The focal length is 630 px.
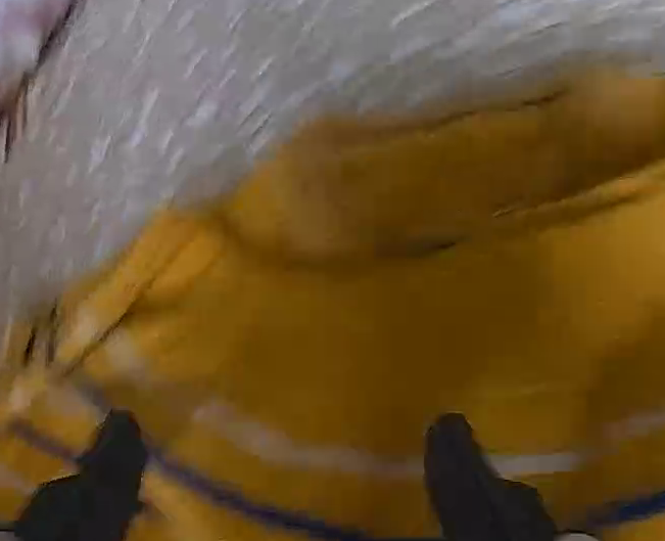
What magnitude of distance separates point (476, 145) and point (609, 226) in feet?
0.20

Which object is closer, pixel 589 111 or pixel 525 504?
pixel 525 504

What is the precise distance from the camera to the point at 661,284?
13.8 cm

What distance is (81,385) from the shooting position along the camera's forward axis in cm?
23.5

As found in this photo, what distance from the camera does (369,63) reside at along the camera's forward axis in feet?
0.88

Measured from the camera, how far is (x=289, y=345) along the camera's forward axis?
200 mm

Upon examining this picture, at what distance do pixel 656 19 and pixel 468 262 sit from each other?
121 mm

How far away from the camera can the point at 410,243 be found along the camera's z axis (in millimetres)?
197

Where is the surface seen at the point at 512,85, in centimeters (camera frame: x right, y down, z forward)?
(6.7, -6.7, 21.7)

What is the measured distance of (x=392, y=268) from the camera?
192 millimetres

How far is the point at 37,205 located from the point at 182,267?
0.19m

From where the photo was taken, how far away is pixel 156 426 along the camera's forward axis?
0.702ft

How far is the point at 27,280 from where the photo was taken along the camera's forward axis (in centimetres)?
33.9

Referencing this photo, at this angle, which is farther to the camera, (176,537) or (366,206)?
(366,206)

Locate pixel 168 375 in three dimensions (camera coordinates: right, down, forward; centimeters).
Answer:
(-6.1, 4.0, 22.5)
